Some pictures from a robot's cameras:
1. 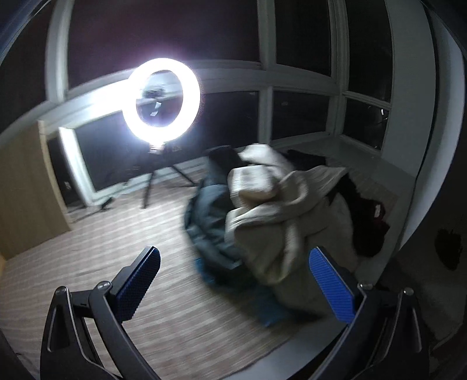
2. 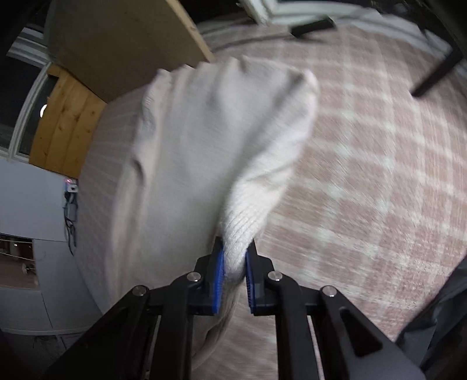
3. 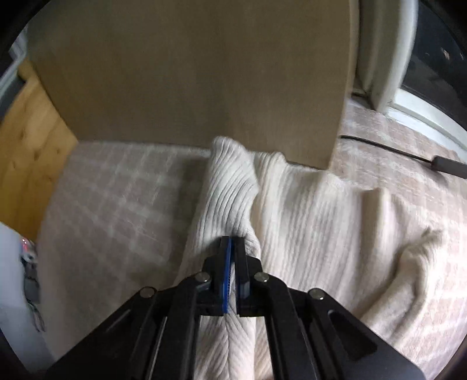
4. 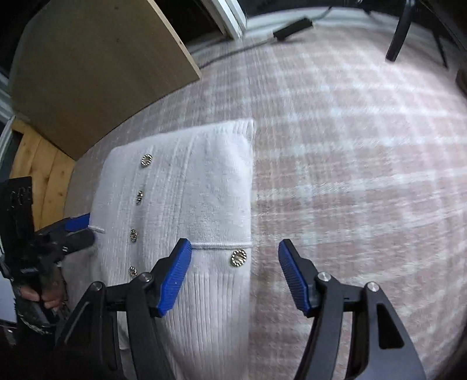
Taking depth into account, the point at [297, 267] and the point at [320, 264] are 6 centimeters apart.
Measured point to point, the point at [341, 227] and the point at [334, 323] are 11 centimeters apart.
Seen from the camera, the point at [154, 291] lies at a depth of 7 centimeters.
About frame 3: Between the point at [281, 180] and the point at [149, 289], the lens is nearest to the point at [149, 289].
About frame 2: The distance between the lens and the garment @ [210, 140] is 19 centimeters.
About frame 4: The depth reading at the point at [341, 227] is 13 centimeters.
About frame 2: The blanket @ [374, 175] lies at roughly 12 centimeters from the camera.
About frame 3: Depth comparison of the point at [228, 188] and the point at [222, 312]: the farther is the point at [228, 188].
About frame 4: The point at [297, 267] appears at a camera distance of 8 centimeters.
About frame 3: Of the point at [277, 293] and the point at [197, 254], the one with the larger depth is the point at [197, 254].
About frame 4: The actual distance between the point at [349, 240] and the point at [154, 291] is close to 15 centimeters.
